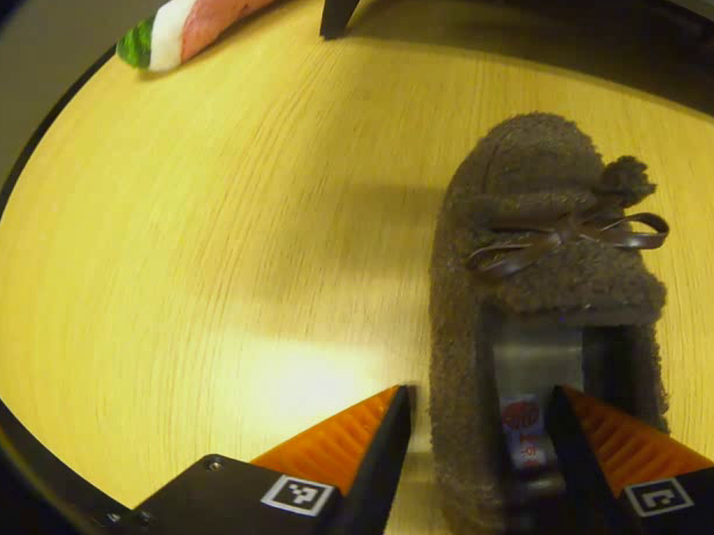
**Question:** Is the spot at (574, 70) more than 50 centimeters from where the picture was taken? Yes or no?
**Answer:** no

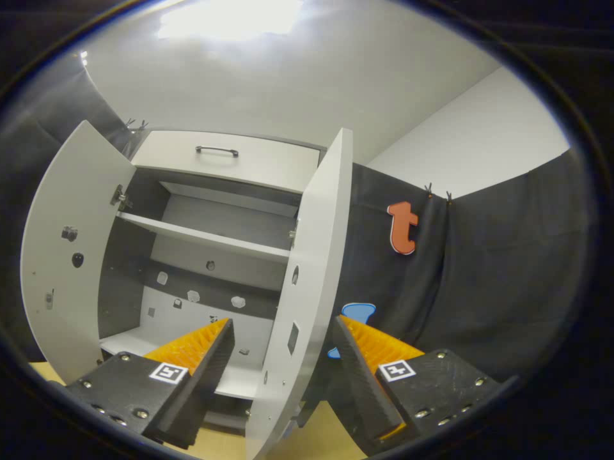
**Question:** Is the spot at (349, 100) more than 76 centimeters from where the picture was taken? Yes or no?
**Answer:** yes

